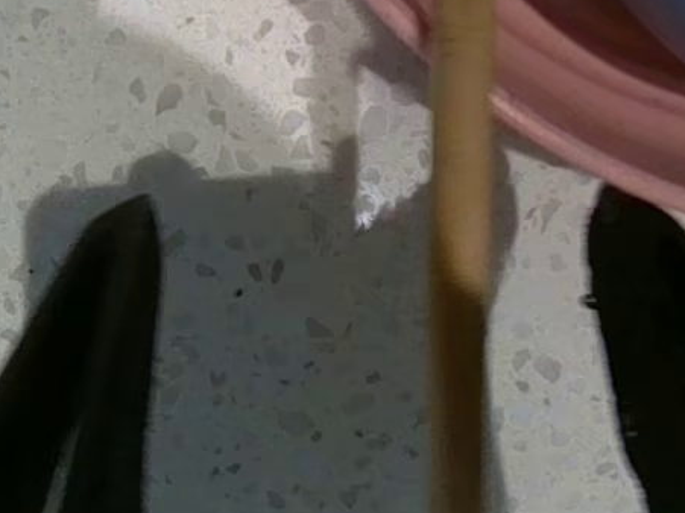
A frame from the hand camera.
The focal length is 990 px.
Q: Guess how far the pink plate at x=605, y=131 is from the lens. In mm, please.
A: 134
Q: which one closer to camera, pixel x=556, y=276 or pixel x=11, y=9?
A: pixel x=11, y=9
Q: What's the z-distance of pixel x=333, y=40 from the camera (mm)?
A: 141
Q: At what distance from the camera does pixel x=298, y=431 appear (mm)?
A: 150
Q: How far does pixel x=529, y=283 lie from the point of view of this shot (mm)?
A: 154
